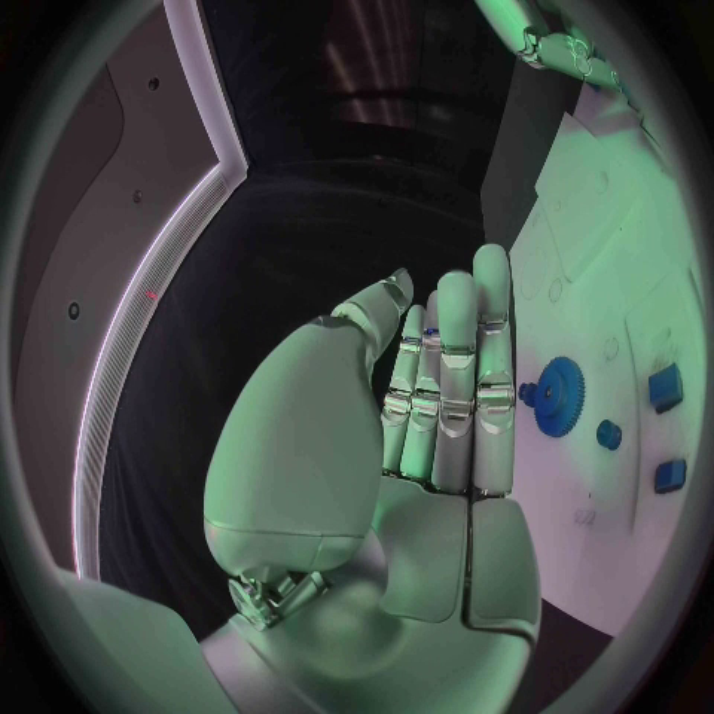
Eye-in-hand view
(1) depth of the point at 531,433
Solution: about 17.6 centimetres
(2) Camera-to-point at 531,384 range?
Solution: about 17.6 centimetres
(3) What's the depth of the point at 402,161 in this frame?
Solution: about 88.4 centimetres
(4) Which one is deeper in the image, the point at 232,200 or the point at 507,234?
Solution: the point at 232,200
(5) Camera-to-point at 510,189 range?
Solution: about 32.2 centimetres
